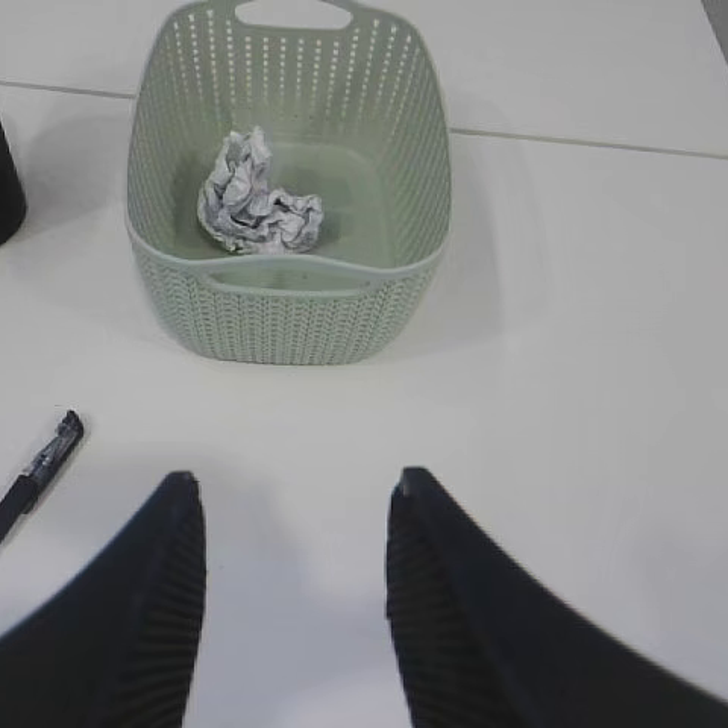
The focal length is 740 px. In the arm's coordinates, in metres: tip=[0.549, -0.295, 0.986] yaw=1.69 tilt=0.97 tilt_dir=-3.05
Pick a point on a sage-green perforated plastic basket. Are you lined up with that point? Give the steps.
Sage-green perforated plastic basket: at (346, 102)
Spot straight below the gripper: (261, 671)
Error right in the image ≈ 0.051 m
Error up in the image ≈ 0.332 m
Image right, in the arm's axes = (cos(yaw), sin(yaw)) = (cos(1.69), sin(1.69)) = (-0.119, 0.993)
Image up, in the arm's axes = (-sin(yaw), cos(yaw)) = (-0.993, -0.119)
Move = error right × image right + error up × image up = 0.051 × (-0.119, 0.993) + 0.332 × (-0.993, -0.119) = (-0.336, 0.011) m
New position = tip + move = (0.549, -0.295) + (-0.336, 0.011) = (0.213, -0.284) m
Length of the move = √((-0.336)² + 0.011²) = 0.336 m
Lined up (within 0.02 m)? 0.336 ≥ 0.02, so no
